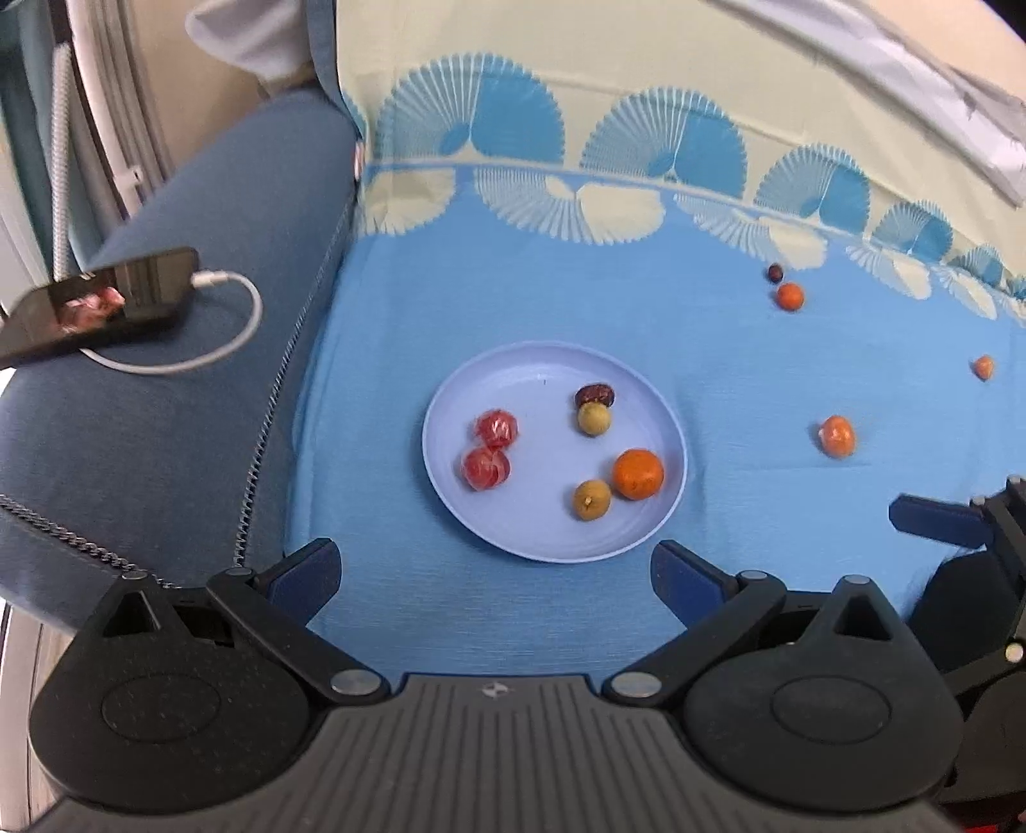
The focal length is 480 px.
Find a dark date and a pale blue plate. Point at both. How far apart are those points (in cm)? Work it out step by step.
Dark date: pixel (774, 273), depth ~ 51.9 cm
Pale blue plate: pixel (507, 532), depth ~ 31.7 cm
Offset across the image ~ 44.4 cm
Depth offset = 51.9 - 31.7 = 20.2 cm
Straight-line distance = sqrt(offset across the image**2 + depth offset**2) = sqrt(44.4**2 + 20.2**2) = 48.8 cm
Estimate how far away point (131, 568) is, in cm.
16.9
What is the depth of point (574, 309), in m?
0.473
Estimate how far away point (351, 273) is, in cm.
47.8
